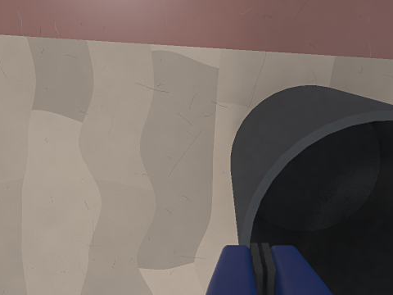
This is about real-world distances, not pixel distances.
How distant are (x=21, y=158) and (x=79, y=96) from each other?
2.00 inches

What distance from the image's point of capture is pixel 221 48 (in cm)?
22.1

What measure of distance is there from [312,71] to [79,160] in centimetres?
14.2

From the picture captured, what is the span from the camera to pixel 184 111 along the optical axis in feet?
0.754

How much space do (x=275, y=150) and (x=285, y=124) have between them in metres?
0.019

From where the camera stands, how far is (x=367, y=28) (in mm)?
215

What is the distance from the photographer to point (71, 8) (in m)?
0.221

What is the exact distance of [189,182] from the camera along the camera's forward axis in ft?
0.783

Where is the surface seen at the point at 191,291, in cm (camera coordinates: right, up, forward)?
(-0.3, -9.1, 25.4)

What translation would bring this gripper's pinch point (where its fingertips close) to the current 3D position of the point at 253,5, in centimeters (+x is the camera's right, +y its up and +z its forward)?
(1.6, 10.6, 11.6)

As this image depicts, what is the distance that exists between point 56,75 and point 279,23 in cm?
12.6

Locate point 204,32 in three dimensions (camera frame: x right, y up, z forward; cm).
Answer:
(0.4, 6.3, 22.0)

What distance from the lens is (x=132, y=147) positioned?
0.236m

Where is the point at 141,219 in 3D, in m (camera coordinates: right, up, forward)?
(-0.033, -0.043, 0.245)

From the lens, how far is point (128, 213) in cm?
24.5

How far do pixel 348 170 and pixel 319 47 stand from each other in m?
0.072

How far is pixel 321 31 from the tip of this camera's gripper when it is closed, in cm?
15.8

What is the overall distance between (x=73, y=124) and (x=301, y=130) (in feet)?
0.491

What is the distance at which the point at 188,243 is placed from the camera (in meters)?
0.247

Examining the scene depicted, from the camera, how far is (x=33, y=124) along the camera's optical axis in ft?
0.774
